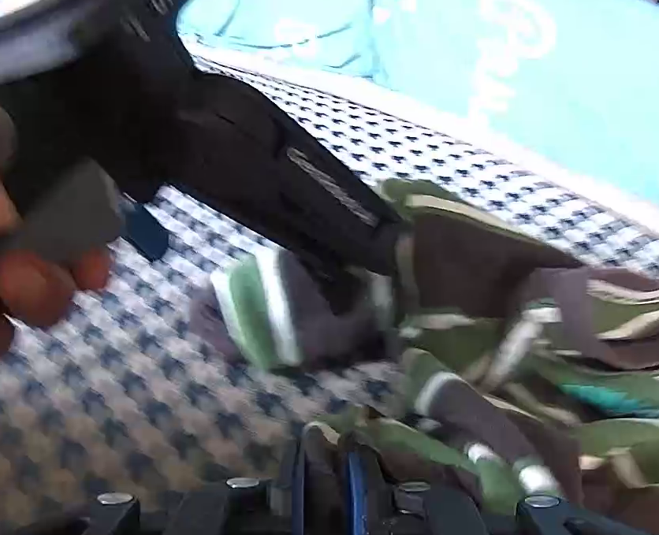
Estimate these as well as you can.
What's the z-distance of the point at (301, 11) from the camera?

0.681 meters

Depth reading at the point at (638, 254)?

0.372 meters

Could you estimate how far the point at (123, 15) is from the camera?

0.129 meters

